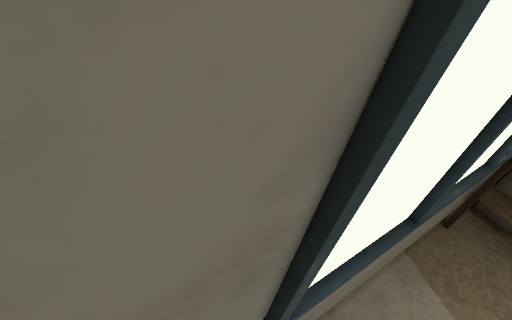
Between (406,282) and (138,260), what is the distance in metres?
2.13

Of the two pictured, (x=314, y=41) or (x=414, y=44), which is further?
(x=414, y=44)

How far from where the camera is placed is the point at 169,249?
0.974ft

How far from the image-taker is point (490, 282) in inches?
81.08

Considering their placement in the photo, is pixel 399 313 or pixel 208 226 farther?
pixel 399 313

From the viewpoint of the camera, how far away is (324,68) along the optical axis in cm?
25.3

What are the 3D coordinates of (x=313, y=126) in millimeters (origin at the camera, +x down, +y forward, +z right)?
(-34, 304, 59)

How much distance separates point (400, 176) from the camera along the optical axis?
638 millimetres

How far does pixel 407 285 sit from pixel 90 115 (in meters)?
2.25

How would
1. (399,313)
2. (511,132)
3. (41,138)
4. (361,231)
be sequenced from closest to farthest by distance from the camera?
(41,138) → (361,231) → (511,132) → (399,313)

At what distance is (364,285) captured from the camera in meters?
1.90

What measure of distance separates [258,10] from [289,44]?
4.0 cm

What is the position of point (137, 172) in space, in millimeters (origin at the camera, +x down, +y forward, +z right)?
(9, 207, -82)

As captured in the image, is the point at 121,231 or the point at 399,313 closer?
the point at 121,231

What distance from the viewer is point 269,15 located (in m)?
0.19

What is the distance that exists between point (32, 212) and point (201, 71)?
5.23 inches

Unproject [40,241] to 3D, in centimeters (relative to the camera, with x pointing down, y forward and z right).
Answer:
(5.4, 19.7, -14.3)

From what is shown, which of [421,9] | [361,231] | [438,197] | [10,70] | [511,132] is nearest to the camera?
[10,70]

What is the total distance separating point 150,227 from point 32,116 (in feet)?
0.45

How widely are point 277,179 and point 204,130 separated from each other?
0.451 ft

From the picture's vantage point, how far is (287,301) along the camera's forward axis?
2.144 ft

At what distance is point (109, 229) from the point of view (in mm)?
228

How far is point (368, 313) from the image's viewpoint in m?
1.78
